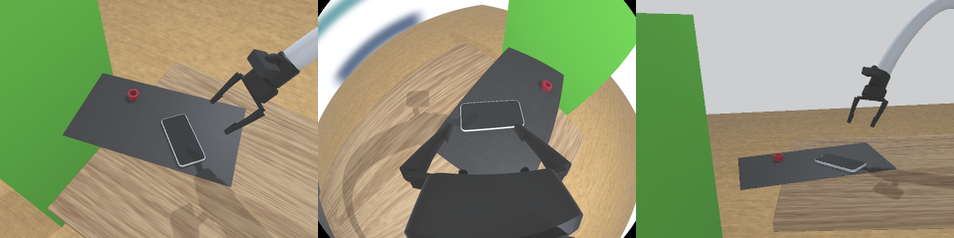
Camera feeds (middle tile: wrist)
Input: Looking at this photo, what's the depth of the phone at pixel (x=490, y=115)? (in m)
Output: Around 0.282 m.
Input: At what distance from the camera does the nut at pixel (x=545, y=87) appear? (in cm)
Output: Approximately 31.2 cm.
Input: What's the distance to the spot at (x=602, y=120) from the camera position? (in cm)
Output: Maybe 125.1 cm.
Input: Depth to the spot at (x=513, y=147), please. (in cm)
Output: It's roughly 25.8 cm from the lens.
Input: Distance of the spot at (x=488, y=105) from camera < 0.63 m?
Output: yes
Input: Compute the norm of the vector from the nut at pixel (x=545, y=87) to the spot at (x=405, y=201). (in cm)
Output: Close to 50.6 cm.
